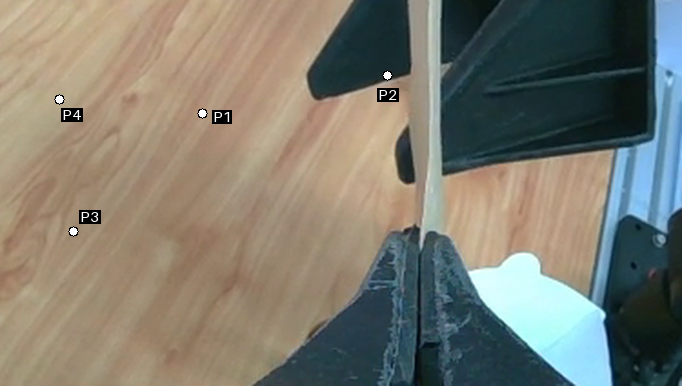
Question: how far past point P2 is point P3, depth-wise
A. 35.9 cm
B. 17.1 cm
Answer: B.

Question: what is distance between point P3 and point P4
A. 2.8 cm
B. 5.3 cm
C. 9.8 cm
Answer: C.

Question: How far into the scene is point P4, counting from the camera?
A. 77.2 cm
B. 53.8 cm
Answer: B.

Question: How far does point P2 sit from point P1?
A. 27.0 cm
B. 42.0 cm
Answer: A.

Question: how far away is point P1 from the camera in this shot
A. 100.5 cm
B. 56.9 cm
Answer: B.

